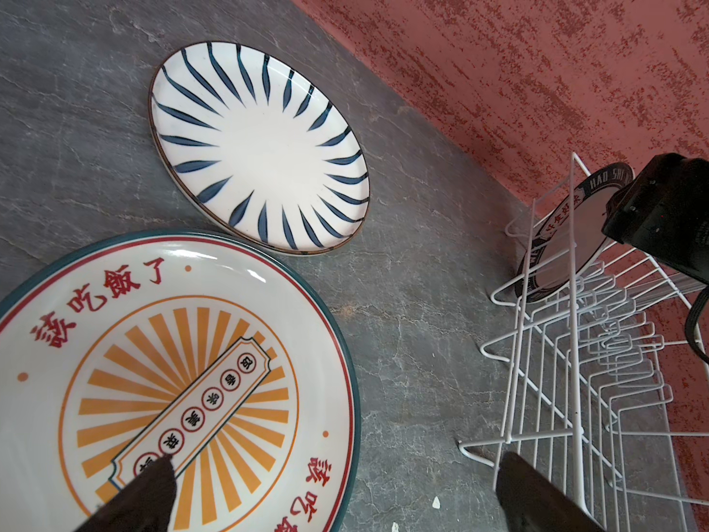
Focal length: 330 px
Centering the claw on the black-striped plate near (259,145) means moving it 6.5 centimetres left and 6.3 centimetres up.
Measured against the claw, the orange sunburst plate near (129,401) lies left.
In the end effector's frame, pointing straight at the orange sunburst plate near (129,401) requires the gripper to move down.
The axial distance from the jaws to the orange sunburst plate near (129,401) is 6.9 centimetres.
